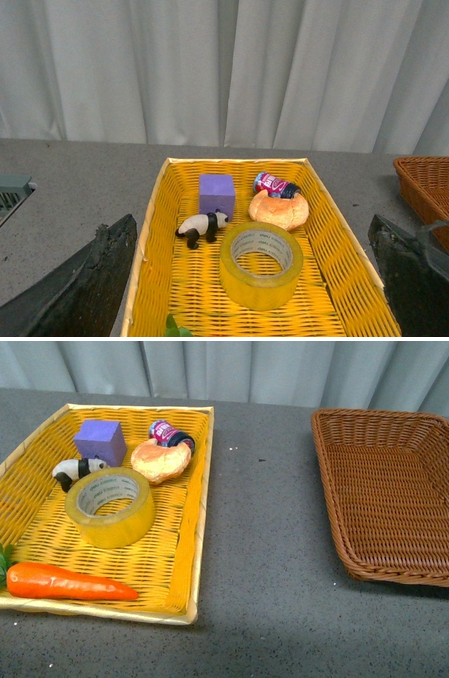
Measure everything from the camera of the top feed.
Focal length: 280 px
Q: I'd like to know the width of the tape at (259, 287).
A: 10.1 cm
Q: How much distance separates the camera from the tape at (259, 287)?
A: 33.3 cm
